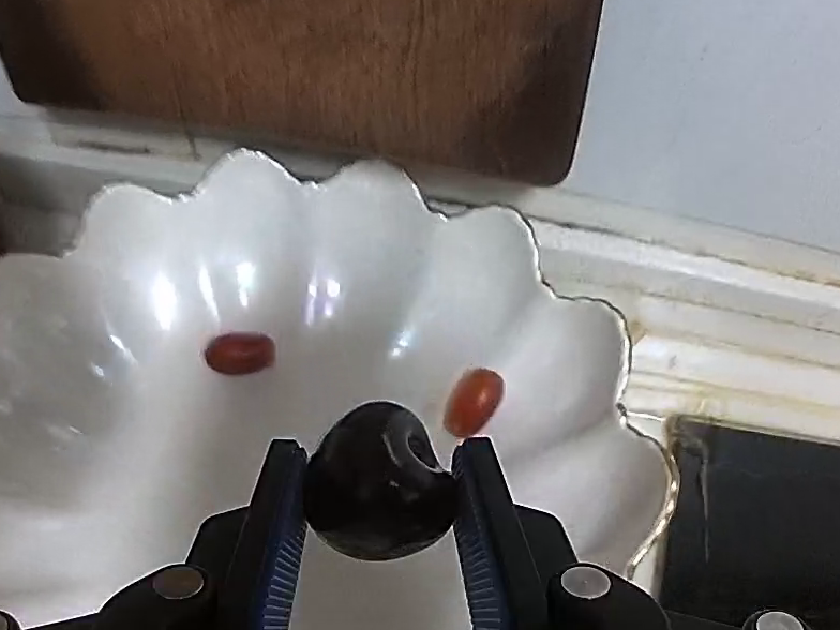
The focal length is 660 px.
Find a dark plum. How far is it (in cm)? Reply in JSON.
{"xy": [378, 494], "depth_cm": 10.8}
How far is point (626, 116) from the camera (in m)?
0.243
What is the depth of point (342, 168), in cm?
30.2
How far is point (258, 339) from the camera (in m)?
0.288
